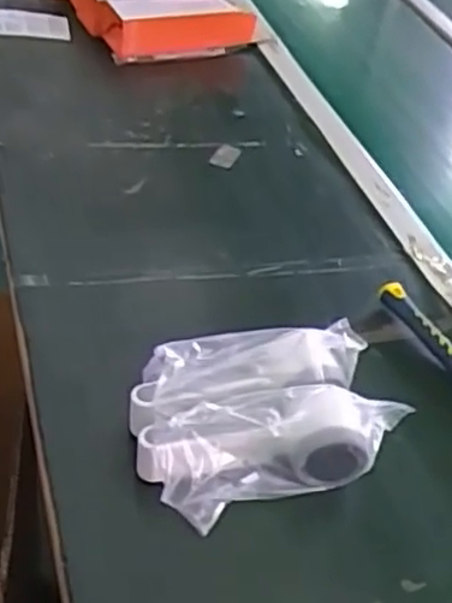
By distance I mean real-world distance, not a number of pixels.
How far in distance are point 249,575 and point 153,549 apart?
6.8cm

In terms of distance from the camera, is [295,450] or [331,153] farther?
[331,153]

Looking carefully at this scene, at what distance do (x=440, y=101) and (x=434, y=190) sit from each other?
0.514m

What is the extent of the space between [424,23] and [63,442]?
111.3cm

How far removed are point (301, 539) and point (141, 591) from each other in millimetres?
119

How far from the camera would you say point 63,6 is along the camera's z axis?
1.173 metres

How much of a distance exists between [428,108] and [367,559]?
109.4cm

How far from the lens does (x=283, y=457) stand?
57.2 cm

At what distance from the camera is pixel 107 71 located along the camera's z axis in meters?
1.062

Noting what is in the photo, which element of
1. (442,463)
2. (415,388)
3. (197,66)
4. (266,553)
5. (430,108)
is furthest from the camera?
(430,108)

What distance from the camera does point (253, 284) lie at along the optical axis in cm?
77.5

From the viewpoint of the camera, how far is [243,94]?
1055 mm

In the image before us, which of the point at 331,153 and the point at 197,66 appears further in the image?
the point at 197,66

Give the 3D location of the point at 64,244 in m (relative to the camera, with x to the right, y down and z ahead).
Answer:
(-0.152, -0.053, 0.755)

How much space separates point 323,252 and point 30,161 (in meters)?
0.331

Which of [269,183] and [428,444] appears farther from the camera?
[269,183]

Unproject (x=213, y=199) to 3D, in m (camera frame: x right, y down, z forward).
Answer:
(-0.013, -0.107, 0.848)

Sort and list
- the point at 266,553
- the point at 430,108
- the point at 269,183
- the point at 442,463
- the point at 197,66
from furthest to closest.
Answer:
the point at 430,108
the point at 197,66
the point at 269,183
the point at 442,463
the point at 266,553

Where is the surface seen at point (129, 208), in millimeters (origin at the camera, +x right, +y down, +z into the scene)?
(-98, -94, 818)

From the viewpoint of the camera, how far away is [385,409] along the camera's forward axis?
56.1cm

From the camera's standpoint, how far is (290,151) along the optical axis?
0.967 meters

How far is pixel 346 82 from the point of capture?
1.543 meters

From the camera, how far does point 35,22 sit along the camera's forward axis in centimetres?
112.0
